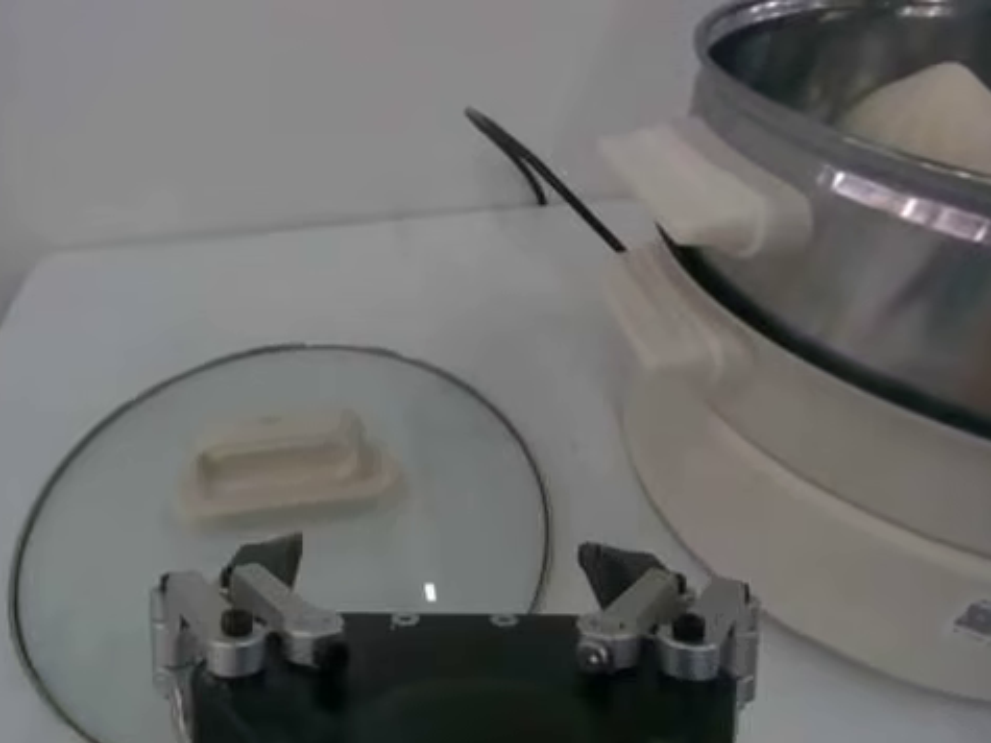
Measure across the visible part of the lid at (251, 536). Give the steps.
Physical size ≈ 28.1 cm
Endpoints: (15, 639), (511, 424)
Size in pixels = √((511 − 15)² + (639 − 424)²) = 541 px
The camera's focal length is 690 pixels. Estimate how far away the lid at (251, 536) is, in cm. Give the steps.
Distance = focal length × physical size ÷ size in pixels = 690 × 28.1 ÷ 541 = 35.8 cm
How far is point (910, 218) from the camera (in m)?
0.20
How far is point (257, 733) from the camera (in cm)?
13.1
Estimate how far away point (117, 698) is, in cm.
29.6
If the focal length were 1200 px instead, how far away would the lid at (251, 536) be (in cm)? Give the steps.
Distance = focal length × physical size ÷ size in pixels = 1200 × 28.1 ÷ 541 = 62.3 cm
